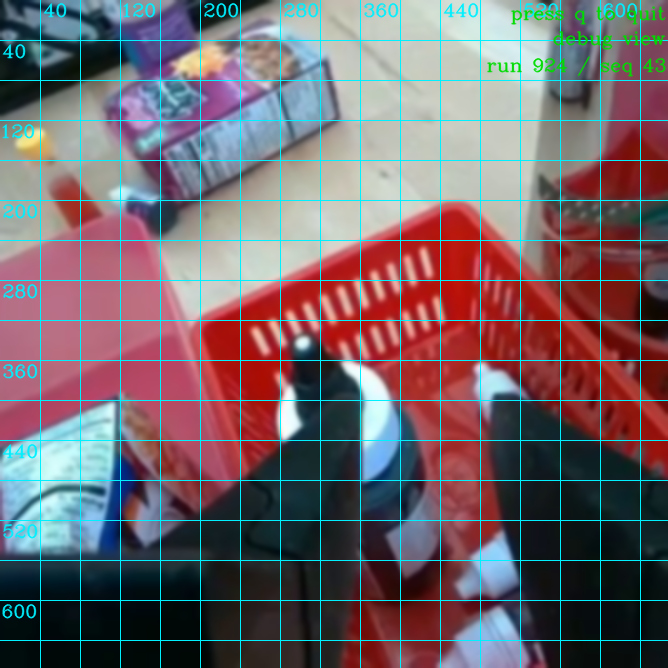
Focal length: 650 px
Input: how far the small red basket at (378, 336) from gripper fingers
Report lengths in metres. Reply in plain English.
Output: The small red basket at (378, 336) is 0.159 meters away.
